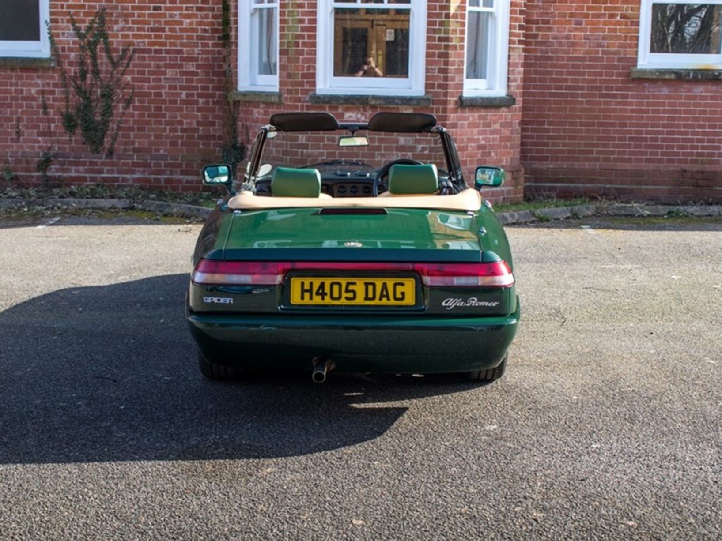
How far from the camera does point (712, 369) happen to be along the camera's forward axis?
629 cm

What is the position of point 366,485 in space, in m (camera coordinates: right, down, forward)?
(0.02, 0.86, 4.47)

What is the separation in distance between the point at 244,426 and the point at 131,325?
2.29 meters

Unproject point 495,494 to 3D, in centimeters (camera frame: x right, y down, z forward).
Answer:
(53, 88, 437)

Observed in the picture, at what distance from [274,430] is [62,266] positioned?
474 centimetres

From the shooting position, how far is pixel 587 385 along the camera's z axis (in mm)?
5964

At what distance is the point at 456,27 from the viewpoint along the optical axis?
12.7 meters

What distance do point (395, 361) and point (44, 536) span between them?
6.03ft

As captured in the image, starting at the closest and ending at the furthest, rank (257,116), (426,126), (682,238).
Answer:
1. (426,126)
2. (682,238)
3. (257,116)

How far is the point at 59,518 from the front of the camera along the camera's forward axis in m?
4.11

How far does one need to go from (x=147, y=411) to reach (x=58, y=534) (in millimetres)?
1498

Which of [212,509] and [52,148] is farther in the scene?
[52,148]

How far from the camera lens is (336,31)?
1291 cm

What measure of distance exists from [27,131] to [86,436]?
977cm

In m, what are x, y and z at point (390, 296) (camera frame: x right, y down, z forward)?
(0.14, 0.12, 5.16)

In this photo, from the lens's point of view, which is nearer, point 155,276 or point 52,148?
point 155,276

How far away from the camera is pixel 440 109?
12.8 metres

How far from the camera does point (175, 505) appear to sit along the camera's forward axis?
424 cm

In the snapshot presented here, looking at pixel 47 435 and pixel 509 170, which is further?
pixel 509 170

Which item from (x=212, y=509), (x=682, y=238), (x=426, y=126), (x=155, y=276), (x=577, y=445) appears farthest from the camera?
(x=682, y=238)

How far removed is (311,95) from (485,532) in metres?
9.37

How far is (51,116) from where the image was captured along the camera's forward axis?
14.0m

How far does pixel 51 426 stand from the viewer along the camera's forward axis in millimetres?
5207
